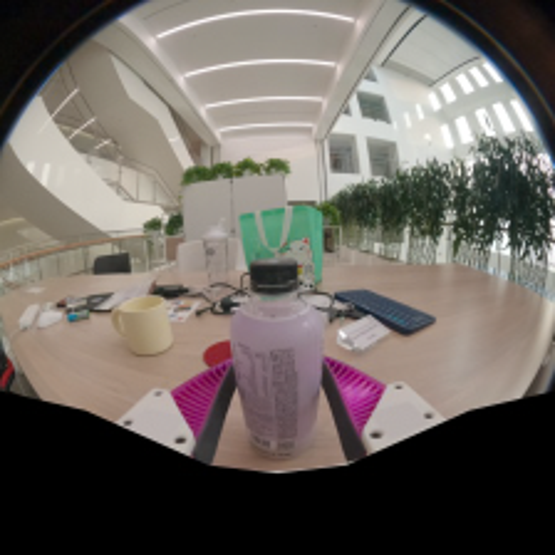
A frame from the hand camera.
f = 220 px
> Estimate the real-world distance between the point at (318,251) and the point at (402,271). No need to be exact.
Somewhere around 53 cm.
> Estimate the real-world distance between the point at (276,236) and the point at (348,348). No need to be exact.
Somewhere around 45 cm.
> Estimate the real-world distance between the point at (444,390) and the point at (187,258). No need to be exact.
Somewhere around 128 cm.
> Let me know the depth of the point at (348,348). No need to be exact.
It's about 33 cm away.
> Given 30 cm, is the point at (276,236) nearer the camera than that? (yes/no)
no
